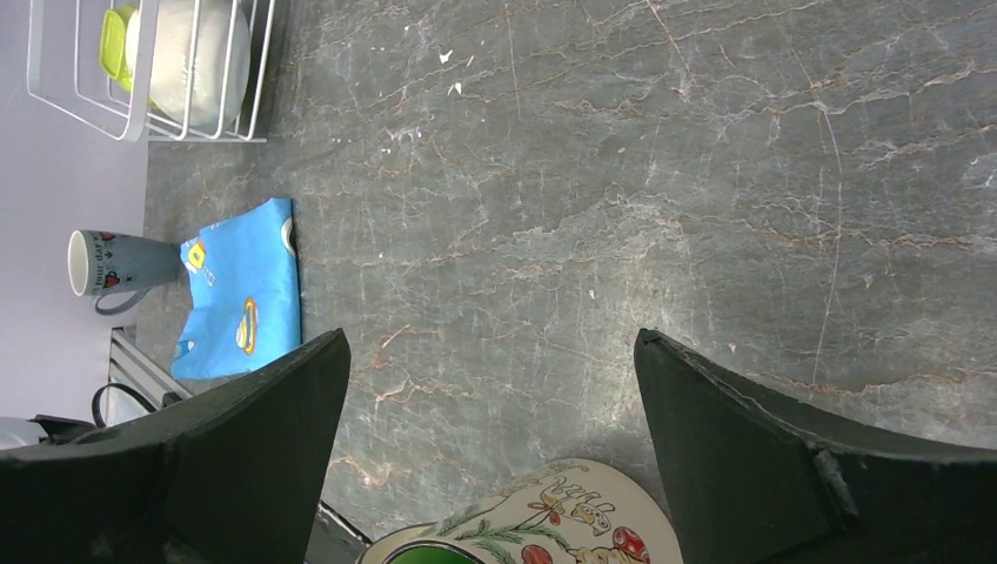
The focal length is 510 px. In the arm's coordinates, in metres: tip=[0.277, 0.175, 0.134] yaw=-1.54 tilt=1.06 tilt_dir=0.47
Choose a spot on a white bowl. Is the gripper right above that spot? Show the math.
White bowl: pixel (174, 22)
Going straight down, the gripper lands at: (646, 321)
Error right in the image ≈ -0.342 m
Error up in the image ≈ 0.227 m
Image right, in the arm's axes = (cos(yaw), sin(yaw)) = (cos(-1.54), sin(-1.54)) = (0.031, -1.000)
Image up, in the arm's axes = (-sin(yaw), cos(yaw)) = (1.000, 0.031)
Move = error right · image right + error up · image up = -0.342 · (0.031, -1.000) + 0.227 · (1.000, 0.031) = (0.216, 0.349) m
New position = tip + move = (0.277, 0.175) + (0.216, 0.349) = (0.493, 0.524) m
Length of the move = √(0.216² + 0.349²) = 0.410 m
Lined up (within 0.02 m)? 0.410 ≥ 0.02, so no
